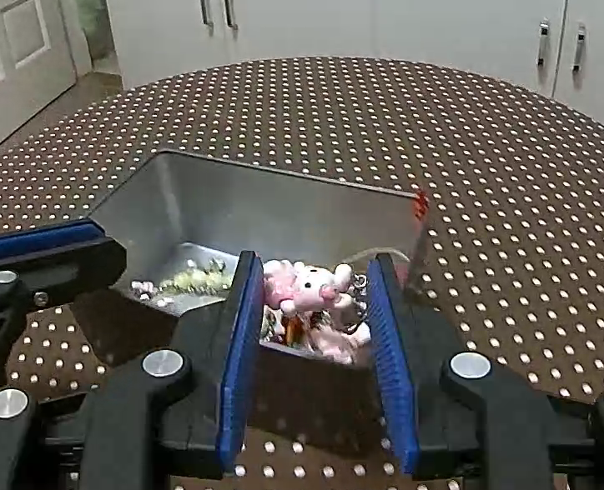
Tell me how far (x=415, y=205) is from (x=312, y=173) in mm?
145

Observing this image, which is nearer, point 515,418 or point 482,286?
point 515,418

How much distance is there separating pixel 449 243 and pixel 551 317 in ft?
0.245

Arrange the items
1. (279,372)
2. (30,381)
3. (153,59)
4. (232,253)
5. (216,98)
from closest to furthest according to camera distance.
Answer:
1. (279,372)
2. (30,381)
3. (232,253)
4. (216,98)
5. (153,59)

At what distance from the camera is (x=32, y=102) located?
77.55 inches

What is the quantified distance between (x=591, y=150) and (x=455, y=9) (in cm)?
63.6

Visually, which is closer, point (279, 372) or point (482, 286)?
point (279, 372)

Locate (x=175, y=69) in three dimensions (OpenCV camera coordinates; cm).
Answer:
(-33.2, -44.6, 125.4)

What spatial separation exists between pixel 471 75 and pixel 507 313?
28.4 centimetres

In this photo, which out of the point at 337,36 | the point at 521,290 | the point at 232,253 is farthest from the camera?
the point at 337,36

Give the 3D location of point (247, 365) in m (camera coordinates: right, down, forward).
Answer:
(-0.010, 0.023, 0.095)

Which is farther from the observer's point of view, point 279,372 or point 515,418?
point 279,372

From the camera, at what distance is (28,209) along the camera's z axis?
0.333m

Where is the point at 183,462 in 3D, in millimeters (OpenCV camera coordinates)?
(-18, 34, 72)

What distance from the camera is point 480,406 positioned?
7.6 cm

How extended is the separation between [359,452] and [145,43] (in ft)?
4.207

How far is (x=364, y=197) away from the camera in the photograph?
0.225m

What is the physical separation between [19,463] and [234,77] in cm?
45.7

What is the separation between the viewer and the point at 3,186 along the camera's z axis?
356 millimetres

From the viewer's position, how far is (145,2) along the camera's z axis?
45.45 inches

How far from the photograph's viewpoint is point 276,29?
1052 mm

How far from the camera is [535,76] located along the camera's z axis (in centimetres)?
86.9

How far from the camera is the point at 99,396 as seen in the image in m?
0.075
